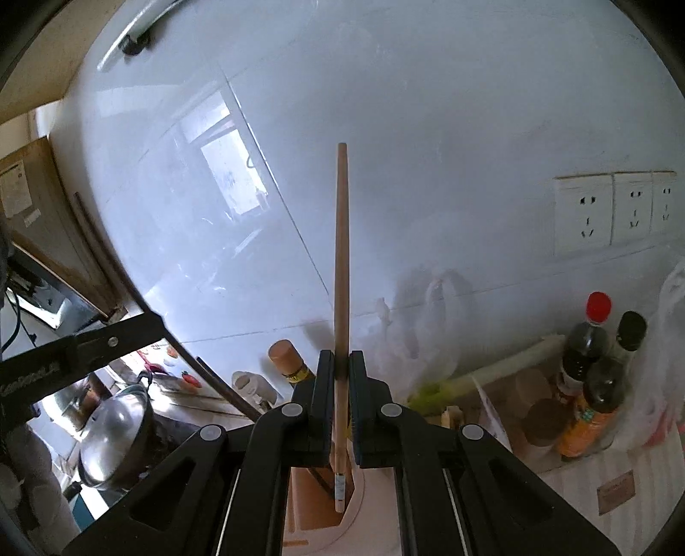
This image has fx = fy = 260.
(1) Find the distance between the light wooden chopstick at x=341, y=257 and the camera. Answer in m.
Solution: About 0.118 m.
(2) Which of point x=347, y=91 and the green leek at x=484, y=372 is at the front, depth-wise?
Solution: Point x=347, y=91.
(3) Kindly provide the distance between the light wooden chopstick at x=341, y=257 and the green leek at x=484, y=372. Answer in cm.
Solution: About 26.5 cm.
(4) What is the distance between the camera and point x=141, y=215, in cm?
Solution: About 28.0 cm.
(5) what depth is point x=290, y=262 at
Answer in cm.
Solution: About 28.1 cm.
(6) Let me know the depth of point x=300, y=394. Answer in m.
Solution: About 0.093 m.
